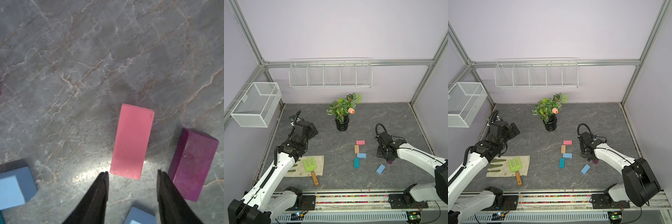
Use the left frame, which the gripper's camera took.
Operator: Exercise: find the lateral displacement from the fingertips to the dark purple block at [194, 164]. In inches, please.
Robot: right: 2.2 inches
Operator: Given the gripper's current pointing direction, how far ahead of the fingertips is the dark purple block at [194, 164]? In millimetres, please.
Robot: 19 millimetres
